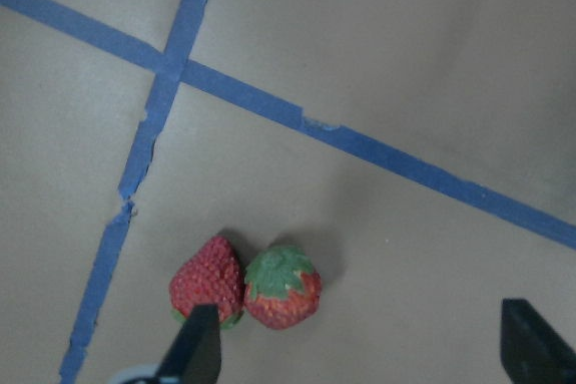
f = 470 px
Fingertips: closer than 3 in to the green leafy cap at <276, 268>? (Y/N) Y
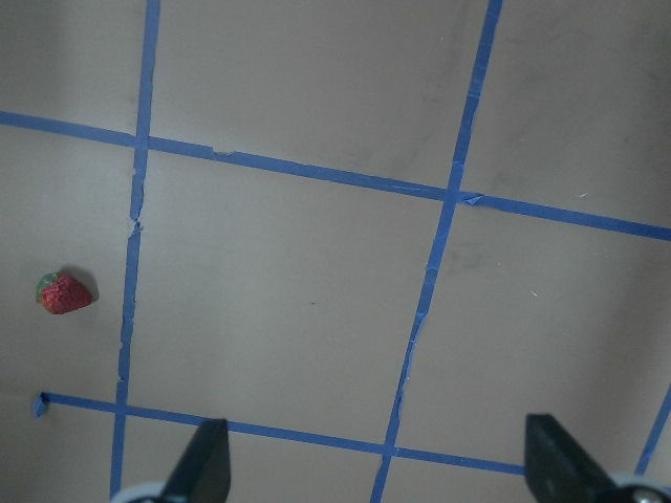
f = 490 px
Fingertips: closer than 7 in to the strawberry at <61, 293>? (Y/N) N
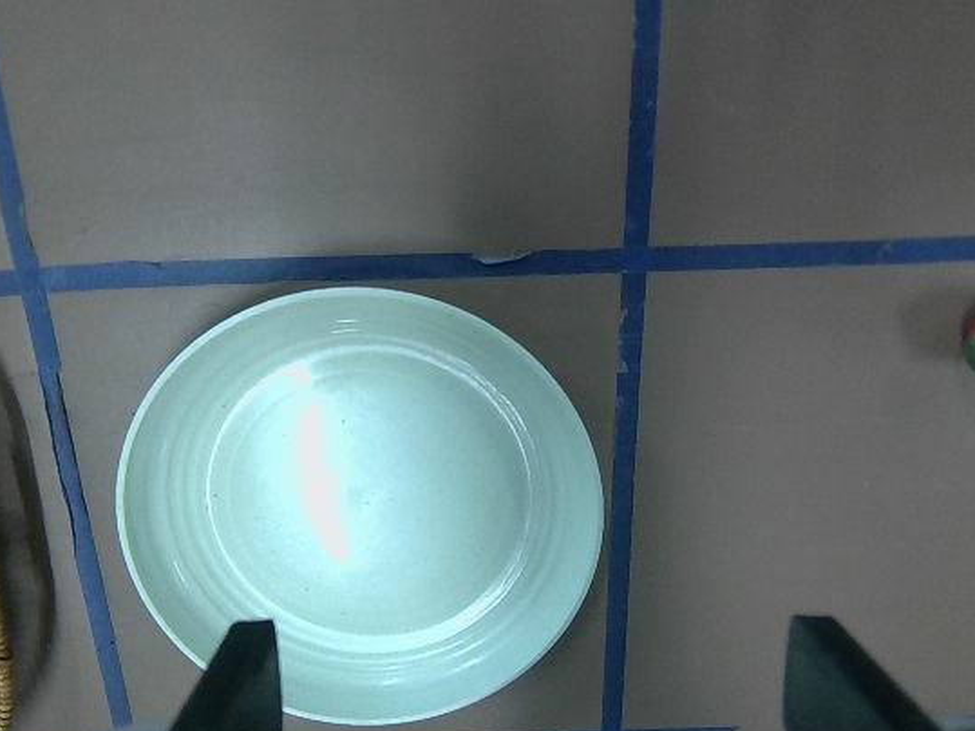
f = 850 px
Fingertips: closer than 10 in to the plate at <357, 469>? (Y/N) Y
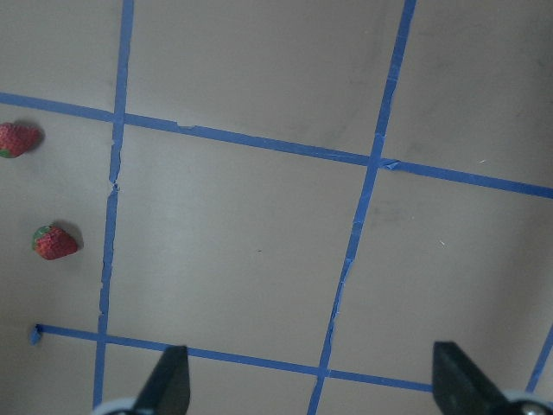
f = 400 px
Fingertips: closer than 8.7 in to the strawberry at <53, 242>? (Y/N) N
